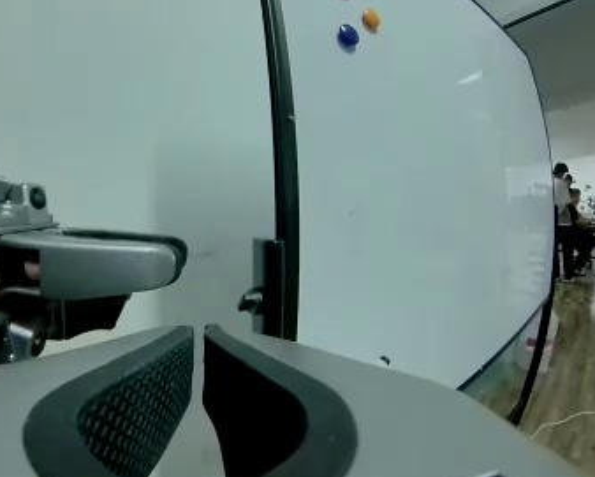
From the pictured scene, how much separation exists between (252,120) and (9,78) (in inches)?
27.43

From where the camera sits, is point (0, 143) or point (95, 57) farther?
point (95, 57)

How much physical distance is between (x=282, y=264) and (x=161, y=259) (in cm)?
13.3

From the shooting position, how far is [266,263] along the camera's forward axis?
0.25m

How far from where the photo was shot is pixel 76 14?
15.35 inches

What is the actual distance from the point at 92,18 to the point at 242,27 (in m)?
0.47

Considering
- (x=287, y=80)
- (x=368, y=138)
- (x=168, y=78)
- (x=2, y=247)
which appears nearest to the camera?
(x=2, y=247)

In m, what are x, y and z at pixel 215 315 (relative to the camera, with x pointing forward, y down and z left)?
(0.696, 0.215, 0.210)

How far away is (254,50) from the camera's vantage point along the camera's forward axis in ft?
2.34

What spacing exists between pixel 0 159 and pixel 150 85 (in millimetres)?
439

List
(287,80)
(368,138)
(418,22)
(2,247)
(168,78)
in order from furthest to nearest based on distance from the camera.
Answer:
(168,78)
(418,22)
(368,138)
(287,80)
(2,247)

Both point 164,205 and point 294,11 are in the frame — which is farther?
point 164,205

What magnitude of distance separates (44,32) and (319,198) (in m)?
0.82

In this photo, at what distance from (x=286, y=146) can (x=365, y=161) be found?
4.58 inches

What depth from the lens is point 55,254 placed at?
0.10 metres

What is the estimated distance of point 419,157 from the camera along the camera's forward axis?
37.9 centimetres

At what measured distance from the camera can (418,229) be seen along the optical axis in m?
0.39

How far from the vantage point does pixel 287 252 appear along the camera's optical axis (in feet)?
0.83

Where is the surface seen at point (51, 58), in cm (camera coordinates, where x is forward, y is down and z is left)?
(37.8, -45.3, 59.1)

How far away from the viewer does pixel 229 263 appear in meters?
0.71

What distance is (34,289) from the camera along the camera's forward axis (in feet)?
0.34

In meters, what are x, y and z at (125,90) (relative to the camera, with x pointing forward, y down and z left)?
(0.509, -0.377, 0.417)

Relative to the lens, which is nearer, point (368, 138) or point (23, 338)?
point (23, 338)
